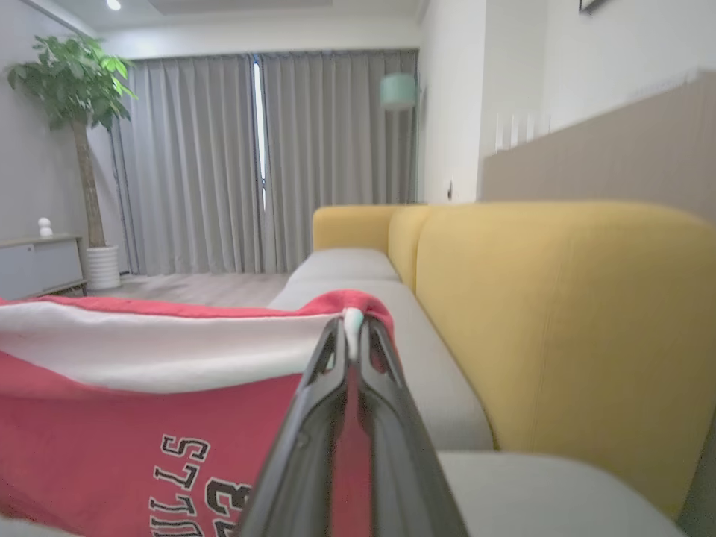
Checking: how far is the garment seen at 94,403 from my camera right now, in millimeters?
142 mm
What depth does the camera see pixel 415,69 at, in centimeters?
351.8 cm
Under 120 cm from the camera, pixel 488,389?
yes
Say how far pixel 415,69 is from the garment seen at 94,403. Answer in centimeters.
391.1 cm
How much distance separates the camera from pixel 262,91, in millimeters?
3542 mm
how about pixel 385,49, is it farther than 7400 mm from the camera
no
